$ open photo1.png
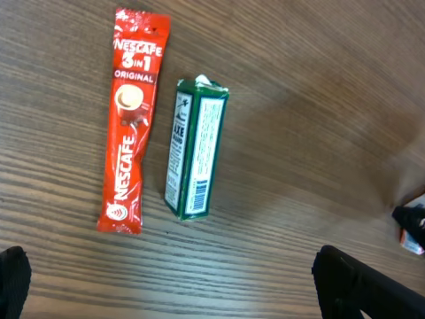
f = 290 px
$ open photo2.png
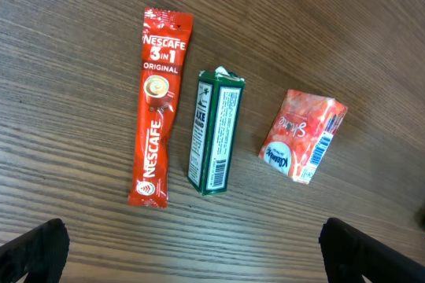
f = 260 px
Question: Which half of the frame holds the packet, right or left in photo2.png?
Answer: right

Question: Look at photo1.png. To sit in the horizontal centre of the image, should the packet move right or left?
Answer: right

